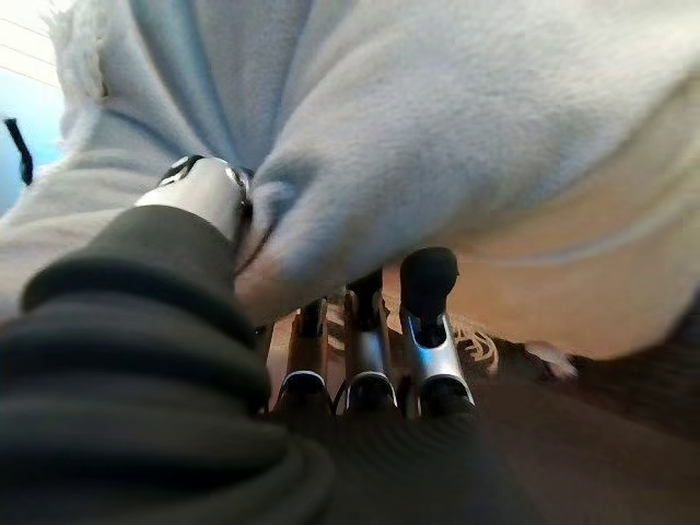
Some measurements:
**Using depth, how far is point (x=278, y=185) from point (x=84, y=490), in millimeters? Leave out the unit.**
57

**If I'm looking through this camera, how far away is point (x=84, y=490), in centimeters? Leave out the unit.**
3.8

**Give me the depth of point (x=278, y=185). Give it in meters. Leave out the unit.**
0.075

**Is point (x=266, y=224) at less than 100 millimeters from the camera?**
Yes.

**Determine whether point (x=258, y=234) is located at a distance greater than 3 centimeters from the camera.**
Yes.

